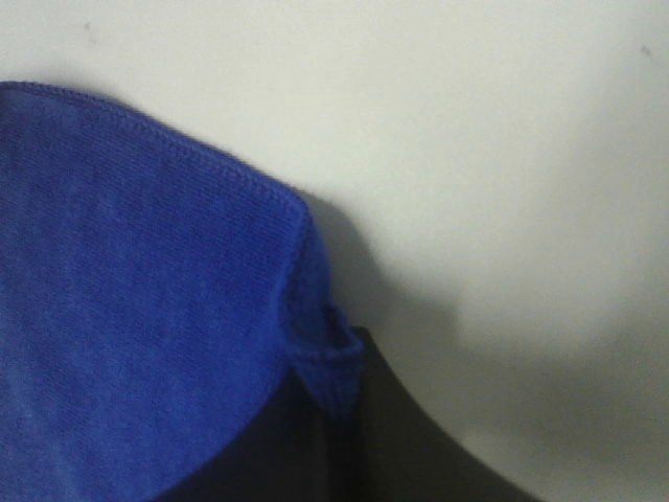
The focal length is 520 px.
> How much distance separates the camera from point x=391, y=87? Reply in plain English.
From the lens, point x=391, y=87 is about 124 mm away.
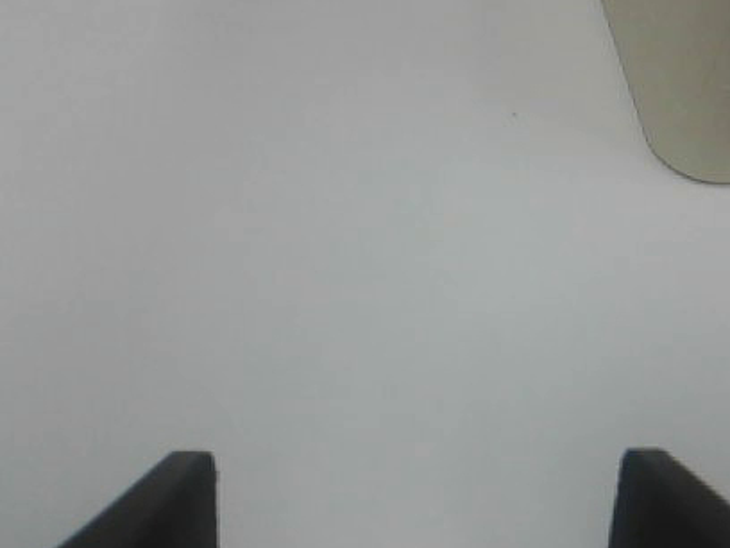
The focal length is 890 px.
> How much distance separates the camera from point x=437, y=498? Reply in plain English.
From the lens, point x=437, y=498 is about 335 mm away.
